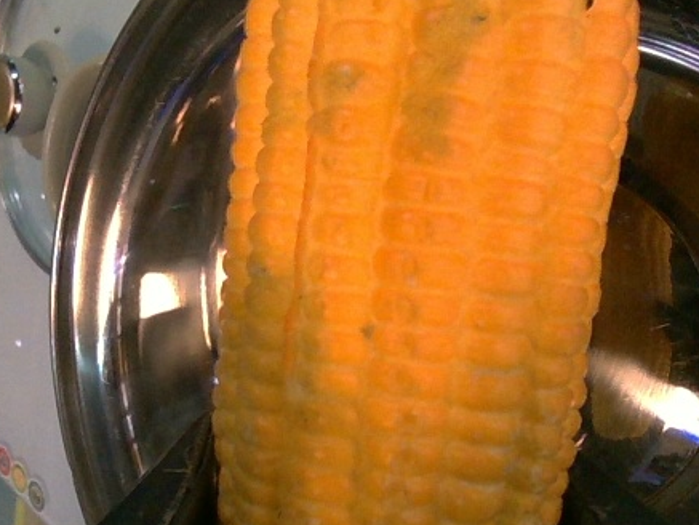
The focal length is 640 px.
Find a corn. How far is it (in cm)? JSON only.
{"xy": [437, 88], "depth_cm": 6.6}
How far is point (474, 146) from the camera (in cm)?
6.6
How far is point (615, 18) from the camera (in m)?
0.07
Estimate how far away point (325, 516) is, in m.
0.07
